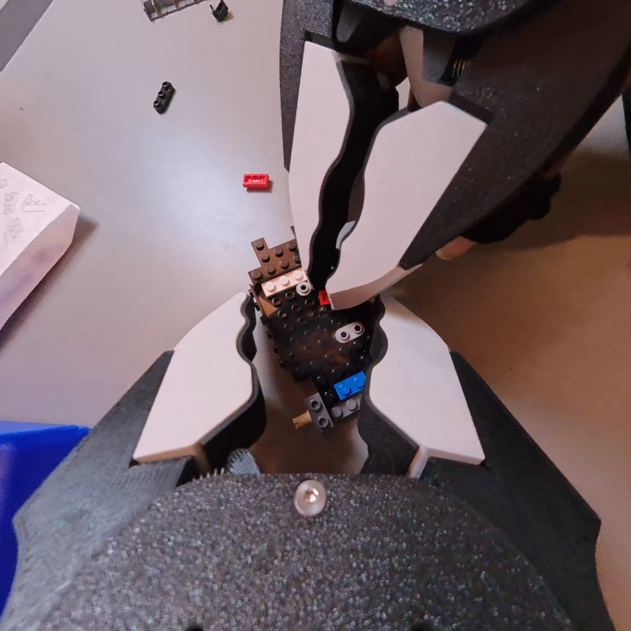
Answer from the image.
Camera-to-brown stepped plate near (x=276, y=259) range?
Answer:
Around 14.6 cm.
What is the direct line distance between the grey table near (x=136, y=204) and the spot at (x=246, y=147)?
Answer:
Around 8.3 cm.
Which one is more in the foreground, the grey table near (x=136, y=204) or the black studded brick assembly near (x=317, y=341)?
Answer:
The black studded brick assembly.
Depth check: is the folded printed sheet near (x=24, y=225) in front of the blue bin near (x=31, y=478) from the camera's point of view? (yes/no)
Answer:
No.
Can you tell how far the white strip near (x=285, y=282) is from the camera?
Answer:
Around 14.1 cm.
